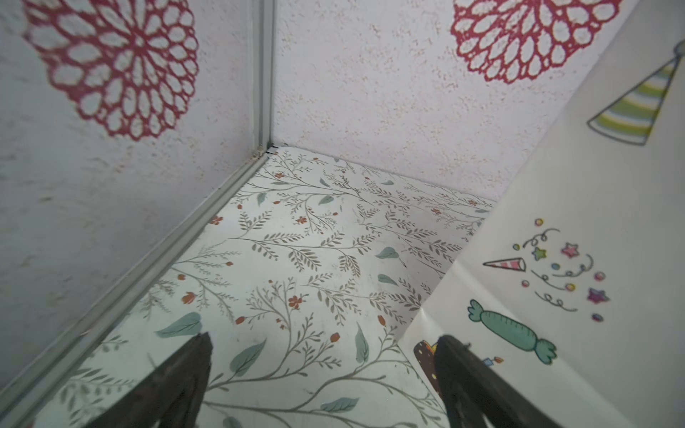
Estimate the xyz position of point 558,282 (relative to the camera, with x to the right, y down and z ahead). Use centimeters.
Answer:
(10.3, 2.8, 10.3)

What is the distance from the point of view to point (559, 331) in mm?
107

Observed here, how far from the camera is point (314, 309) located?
22.7 centimetres

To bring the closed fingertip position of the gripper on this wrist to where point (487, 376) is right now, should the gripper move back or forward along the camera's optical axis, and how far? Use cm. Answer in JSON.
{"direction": "back", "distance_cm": 2.4}

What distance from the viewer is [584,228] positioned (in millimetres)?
93

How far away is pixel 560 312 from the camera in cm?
10.5

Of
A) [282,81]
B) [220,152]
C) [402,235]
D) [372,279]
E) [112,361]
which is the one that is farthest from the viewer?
[282,81]

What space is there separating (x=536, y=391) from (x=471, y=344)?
0.106 feet

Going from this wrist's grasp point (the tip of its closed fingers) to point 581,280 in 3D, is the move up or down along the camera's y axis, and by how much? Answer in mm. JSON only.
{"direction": "up", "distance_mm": 25}

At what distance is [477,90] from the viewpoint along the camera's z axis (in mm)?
397

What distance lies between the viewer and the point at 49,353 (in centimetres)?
19.0

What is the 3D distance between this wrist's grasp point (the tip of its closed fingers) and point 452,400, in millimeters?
50

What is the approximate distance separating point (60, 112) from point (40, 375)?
181 millimetres

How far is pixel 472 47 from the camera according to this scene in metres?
0.370

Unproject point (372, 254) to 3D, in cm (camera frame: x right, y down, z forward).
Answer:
(6.1, 4.9, 29.2)

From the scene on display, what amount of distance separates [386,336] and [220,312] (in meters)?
0.150

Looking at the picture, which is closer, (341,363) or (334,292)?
(341,363)

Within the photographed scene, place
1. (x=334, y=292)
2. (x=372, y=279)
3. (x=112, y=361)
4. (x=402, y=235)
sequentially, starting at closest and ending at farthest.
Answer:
(x=112, y=361) → (x=334, y=292) → (x=372, y=279) → (x=402, y=235)

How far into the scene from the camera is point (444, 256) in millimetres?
312

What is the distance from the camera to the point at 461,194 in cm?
44.4

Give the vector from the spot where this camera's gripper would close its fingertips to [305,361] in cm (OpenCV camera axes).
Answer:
(-1.2, 6.2, 9.9)

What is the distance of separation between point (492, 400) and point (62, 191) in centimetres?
29.9

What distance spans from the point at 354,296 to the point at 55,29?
310 mm

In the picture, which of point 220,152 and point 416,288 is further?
point 220,152

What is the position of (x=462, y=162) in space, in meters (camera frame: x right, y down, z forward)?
(0.272, -0.091, 0.463)

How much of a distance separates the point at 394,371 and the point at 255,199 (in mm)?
250
